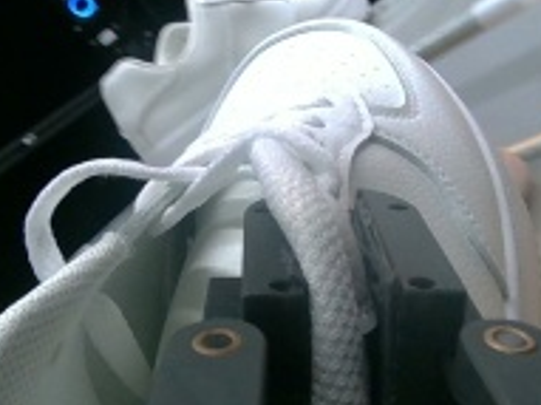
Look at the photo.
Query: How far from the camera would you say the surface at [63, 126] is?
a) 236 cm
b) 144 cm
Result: b) 144 cm
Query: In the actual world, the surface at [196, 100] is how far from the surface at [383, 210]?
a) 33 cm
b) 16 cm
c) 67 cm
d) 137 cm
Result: a) 33 cm
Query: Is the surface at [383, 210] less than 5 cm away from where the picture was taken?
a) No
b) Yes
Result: a) No
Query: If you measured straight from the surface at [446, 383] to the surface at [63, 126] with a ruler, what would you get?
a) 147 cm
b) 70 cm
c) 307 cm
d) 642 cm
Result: a) 147 cm
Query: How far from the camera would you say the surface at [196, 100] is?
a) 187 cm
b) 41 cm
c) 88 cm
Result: b) 41 cm
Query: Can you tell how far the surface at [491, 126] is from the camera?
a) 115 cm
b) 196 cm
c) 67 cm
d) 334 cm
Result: b) 196 cm
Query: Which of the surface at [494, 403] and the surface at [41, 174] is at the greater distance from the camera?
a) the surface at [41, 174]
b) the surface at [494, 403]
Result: a) the surface at [41, 174]
